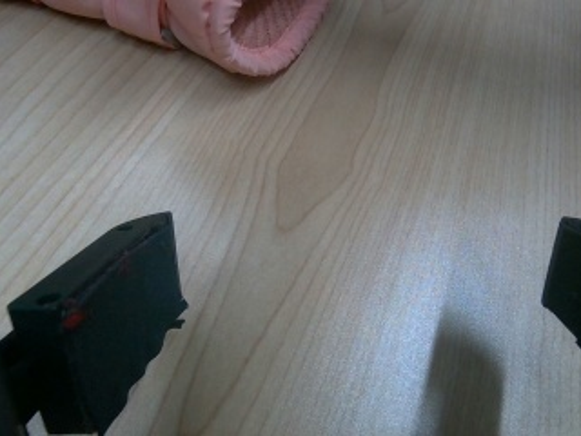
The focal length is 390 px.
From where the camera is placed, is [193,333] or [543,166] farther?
[543,166]

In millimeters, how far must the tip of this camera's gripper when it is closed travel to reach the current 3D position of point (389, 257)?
11

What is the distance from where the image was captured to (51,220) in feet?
0.38

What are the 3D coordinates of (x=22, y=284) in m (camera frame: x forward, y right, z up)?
(0.106, -0.068, -0.017)

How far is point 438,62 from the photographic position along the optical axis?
16.4 cm

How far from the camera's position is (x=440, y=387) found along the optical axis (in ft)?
0.32

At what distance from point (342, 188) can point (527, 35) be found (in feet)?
0.45

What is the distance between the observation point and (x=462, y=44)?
17.3 centimetres

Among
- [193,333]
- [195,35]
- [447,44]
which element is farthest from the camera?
[447,44]

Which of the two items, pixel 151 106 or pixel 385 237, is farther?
pixel 151 106

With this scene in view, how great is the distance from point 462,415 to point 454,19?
0.572 feet

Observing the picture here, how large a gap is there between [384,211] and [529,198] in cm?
5.3

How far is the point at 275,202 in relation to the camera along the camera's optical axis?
12.2cm

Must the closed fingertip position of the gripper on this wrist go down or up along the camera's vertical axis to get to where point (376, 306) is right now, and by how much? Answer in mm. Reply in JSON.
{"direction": "down", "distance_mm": 18}

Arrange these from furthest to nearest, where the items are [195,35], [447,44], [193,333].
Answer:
[447,44], [195,35], [193,333]

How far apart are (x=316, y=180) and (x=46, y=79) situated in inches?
4.04

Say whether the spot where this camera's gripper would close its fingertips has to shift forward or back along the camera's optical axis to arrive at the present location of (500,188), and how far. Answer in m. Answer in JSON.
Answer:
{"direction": "forward", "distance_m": 0.019}

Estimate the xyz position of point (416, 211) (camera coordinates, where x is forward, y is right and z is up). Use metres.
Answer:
(0.123, 0.041, 0.002)

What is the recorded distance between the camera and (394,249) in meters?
0.12

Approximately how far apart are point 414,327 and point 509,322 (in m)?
0.03

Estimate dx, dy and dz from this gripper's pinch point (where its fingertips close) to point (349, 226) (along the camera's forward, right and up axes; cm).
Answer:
(0.8, -0.2, 0.4)

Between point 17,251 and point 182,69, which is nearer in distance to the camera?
point 17,251

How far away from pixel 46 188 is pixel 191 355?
0.222 ft

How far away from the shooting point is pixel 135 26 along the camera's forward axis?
0.15 metres

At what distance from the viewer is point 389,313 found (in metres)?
0.10

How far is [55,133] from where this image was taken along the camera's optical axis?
13.2 centimetres

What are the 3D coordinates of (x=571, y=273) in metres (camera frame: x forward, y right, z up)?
(0.078, 0.060, -0.012)
